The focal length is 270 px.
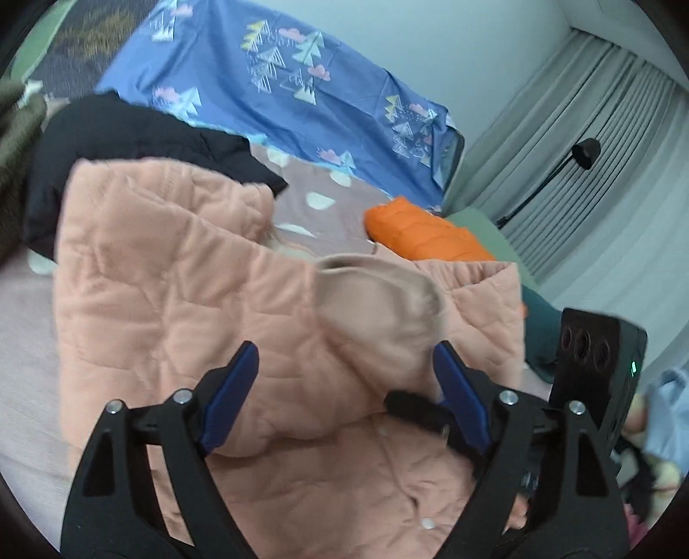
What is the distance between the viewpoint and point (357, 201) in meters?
0.656

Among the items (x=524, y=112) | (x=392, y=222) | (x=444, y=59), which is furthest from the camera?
(x=524, y=112)

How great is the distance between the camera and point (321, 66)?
0.692 metres

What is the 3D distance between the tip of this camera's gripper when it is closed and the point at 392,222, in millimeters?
399

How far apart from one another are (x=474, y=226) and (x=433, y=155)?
0.387m

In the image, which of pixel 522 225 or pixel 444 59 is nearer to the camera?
pixel 444 59

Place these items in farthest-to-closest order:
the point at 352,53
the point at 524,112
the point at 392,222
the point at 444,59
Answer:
1. the point at 524,112
2. the point at 444,59
3. the point at 352,53
4. the point at 392,222

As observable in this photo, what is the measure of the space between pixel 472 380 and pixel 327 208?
0.506 meters

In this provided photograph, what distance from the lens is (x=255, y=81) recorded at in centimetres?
62.6

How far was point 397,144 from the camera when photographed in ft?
3.111

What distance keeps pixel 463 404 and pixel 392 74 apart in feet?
3.662

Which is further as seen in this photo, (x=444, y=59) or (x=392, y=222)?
(x=444, y=59)

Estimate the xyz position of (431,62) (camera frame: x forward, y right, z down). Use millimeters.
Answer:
(875, 402, -979)

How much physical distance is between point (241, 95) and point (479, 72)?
1182 mm

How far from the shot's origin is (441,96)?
1.031 meters

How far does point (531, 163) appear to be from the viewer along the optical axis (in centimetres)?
105.7

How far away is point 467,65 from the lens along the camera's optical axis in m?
0.908

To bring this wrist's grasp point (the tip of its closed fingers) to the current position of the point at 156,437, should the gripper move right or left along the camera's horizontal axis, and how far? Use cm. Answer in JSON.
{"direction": "left", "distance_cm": 5.6}

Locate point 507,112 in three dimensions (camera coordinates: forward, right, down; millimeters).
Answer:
(1144, 980, -977)

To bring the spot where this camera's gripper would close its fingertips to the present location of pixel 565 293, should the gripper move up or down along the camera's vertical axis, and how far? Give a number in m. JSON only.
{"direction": "down", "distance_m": 0.050}

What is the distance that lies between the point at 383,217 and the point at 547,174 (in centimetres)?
114.5

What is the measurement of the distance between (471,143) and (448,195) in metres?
0.406

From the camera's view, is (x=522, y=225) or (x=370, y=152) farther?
(x=522, y=225)

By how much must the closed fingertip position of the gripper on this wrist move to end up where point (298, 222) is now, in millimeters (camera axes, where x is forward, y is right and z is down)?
(326, -80, -128)

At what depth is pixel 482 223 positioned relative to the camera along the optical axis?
3.809 ft

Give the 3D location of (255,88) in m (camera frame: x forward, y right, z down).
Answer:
(0.636, -0.271, -0.576)

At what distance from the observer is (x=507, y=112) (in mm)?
1141
